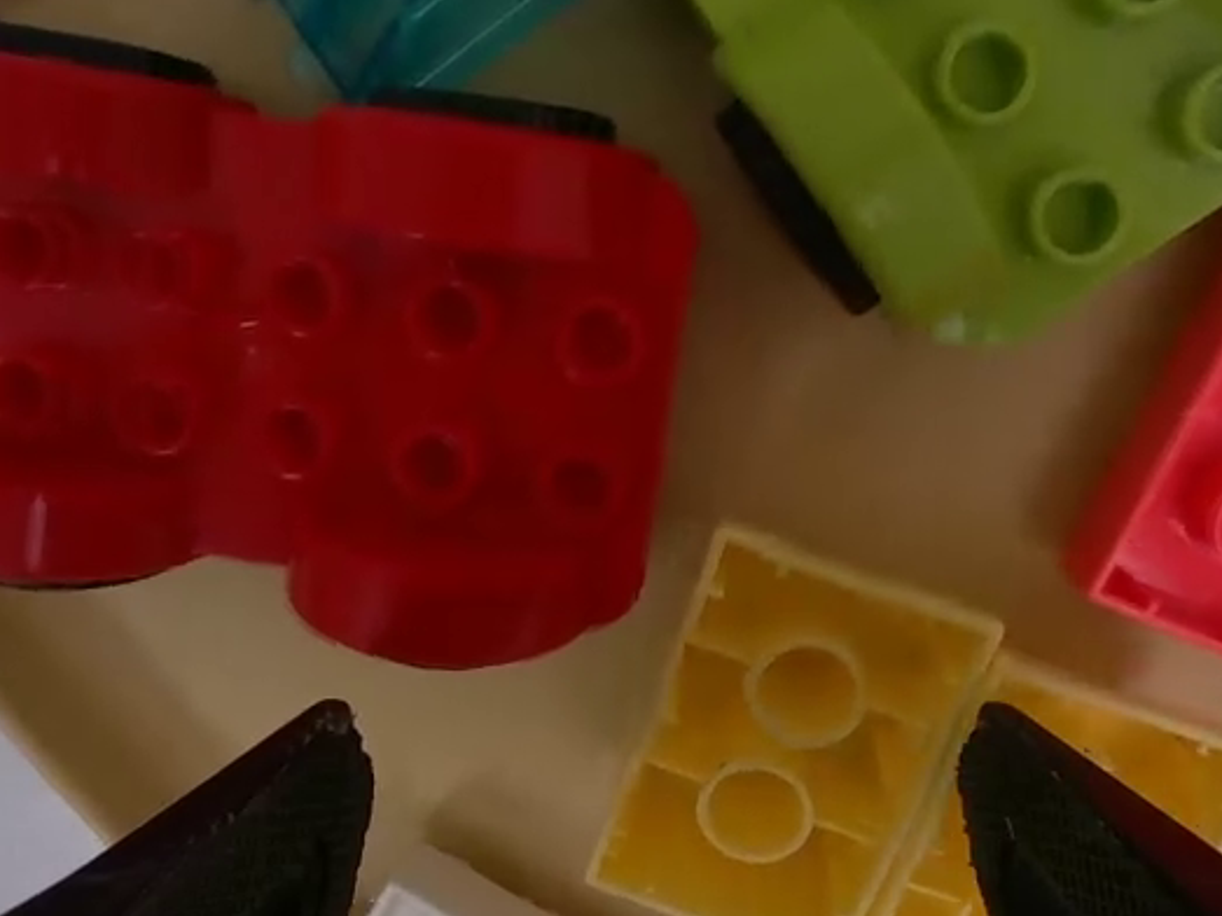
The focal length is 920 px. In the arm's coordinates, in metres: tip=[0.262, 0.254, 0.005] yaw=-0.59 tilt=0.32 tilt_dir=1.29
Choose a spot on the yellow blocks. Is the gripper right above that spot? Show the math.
Yellow blocks: pixel (788, 755)
Spot straight below the gripper: (670, 704)
Error right in the image ≈ 0.014 m
Error up in the image ≈ -0.005 m
Image right, in the arm's axes = (cos(yaw), sin(yaw)) = (cos(-0.59), sin(-0.59)) = (0.831, -0.556)
Image up, in the arm's axes = (-sin(yaw), cos(yaw)) = (0.556, 0.831)
Move = error right × image right + error up × image up = 0.014 × (0.831, -0.556) + (-0.005) × (0.556, 0.831) = (0.009, -0.012) m
Target = tip + move = (0.262, 0.254) + (0.009, -0.012) = (0.271, 0.242) m
Length of the move = √(0.009² + (-0.012)²) = 0.015 m
Lined up (within 0.02 m)? 0.015 < 0.02, so yes
